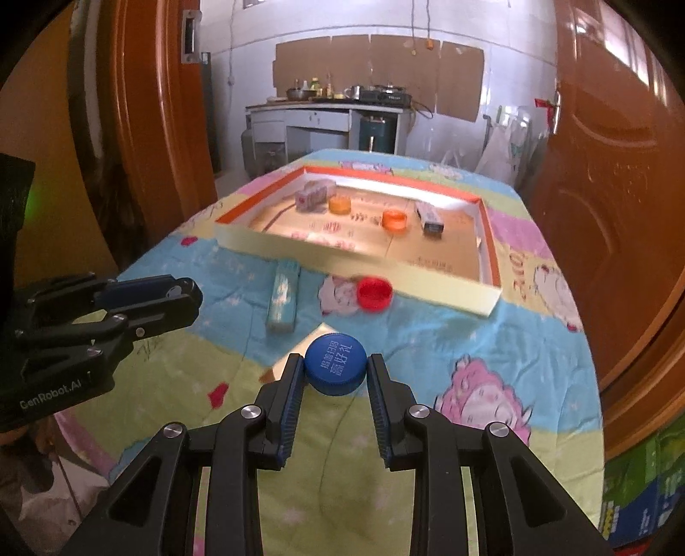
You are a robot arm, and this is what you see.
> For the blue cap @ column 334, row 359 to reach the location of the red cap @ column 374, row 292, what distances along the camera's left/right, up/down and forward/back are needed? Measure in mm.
right: 33, up: 31 and forward: 104
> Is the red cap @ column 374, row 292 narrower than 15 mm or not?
No.
